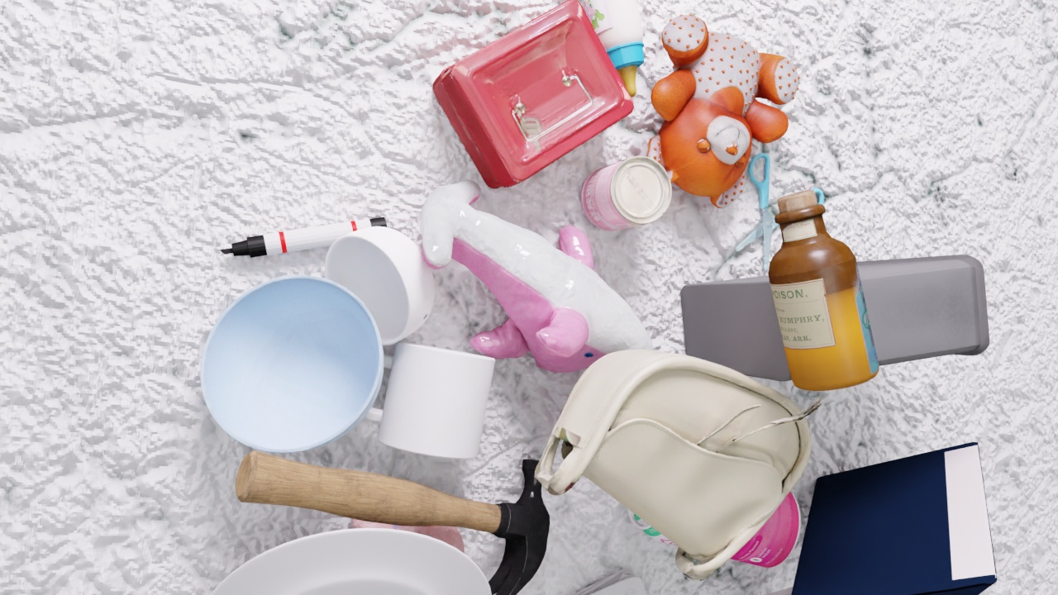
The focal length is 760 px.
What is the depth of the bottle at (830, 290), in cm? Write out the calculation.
Edge pixels: (795, 192), (838, 389)
Real span ≈ 16.3 cm
Span in the image = √((838 − 795)² + (389 − 192)²) = 202 px
Depth = focal length × real span ÷ span in the image = 760 × 16.3 ÷ 202 = 61.3 cm
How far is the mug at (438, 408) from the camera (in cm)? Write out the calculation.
Edge pixels: (366, 416), (480, 439)
Real span ≈ 10.6 cm
Span in the image = √((480 − 366)² + (439 − 416)²) = 116 px
Depth = focal length × real span ÷ span in the image = 760 × 10.6 ÷ 116 = 69.4 cm
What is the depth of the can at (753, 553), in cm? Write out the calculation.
Edge pixels: (641, 529), (799, 508)
Real span ≈ 16.5 cm
Span in the image = √((799 − 641)² + (529 − 508)²) = 159 px
Depth = focal length × real span ÷ span in the image = 760 × 16.5 ÷ 159 = 78.9 cm
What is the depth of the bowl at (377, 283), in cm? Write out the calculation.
Edge pixels: (341, 236), (419, 328)
Real span ≈ 10.7 cm
Span in the image = √((419 − 341)² + (328 − 236)²) = 121 px
Depth = focal length × real span ÷ span in the image = 760 × 10.7 ÷ 121 = 67.2 cm
